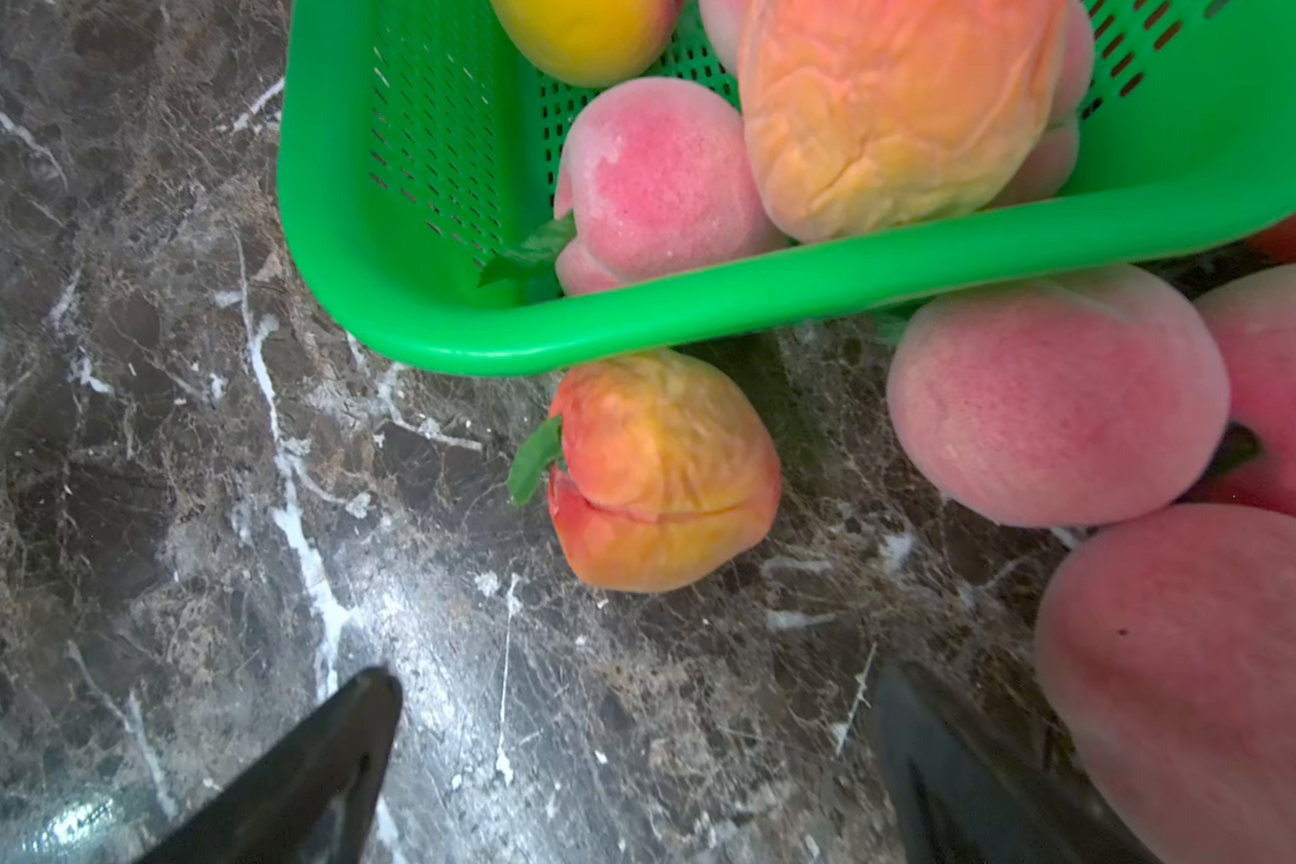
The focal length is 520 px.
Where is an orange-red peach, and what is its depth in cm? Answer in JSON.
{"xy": [666, 485], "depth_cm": 13.5}
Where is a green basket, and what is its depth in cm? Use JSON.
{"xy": [1237, 106], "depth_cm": 12.6}
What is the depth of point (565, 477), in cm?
15.6
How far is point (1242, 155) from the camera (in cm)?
10.9
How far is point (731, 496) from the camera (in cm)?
14.6
